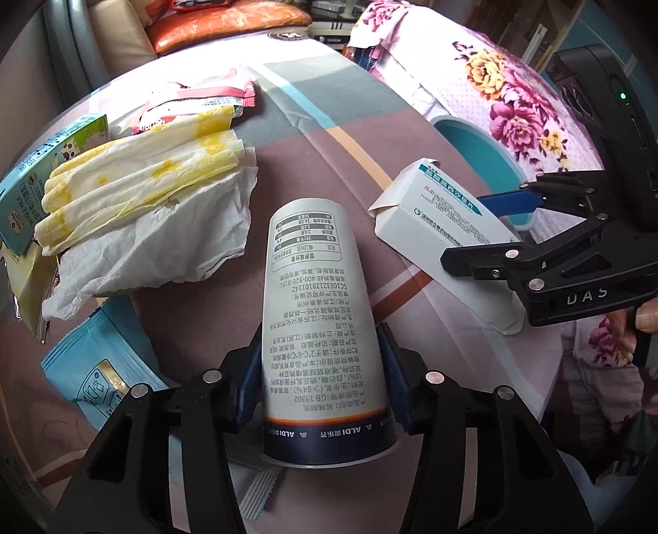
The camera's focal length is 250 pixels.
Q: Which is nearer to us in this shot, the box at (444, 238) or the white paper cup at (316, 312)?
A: The white paper cup is the nearer one.
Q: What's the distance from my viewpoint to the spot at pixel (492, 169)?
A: The depth is 0.388 m.
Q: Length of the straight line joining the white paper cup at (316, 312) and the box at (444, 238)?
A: I get 0.098 m.
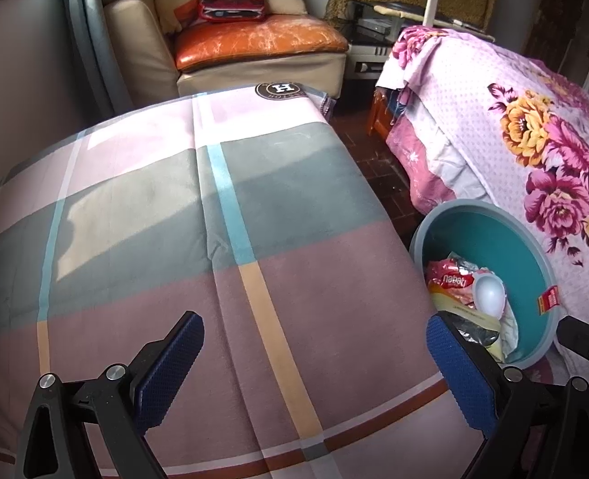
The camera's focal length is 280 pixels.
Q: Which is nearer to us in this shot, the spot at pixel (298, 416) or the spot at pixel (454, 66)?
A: The spot at pixel (298, 416) is the nearer one.
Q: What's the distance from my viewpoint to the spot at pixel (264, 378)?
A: The depth is 0.163 m.
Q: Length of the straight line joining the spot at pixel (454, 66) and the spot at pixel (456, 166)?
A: I get 0.214 m.
